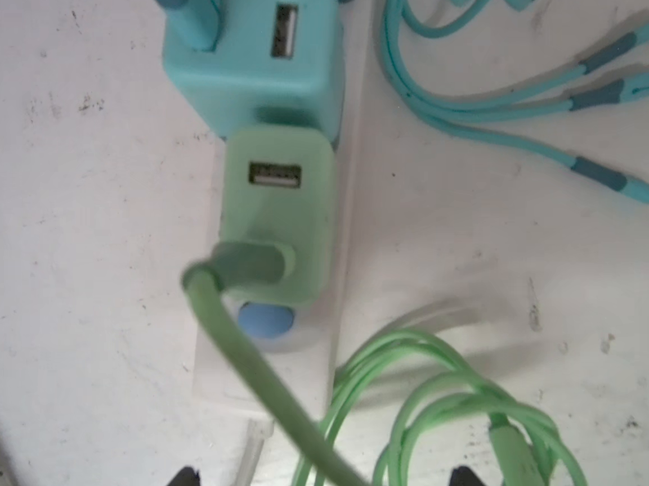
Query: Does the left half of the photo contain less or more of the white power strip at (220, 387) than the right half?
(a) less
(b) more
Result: (b)
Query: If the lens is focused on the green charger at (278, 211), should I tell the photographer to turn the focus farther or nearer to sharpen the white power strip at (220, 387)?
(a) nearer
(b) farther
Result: (b)
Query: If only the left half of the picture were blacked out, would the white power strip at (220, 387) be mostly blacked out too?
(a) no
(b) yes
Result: (b)
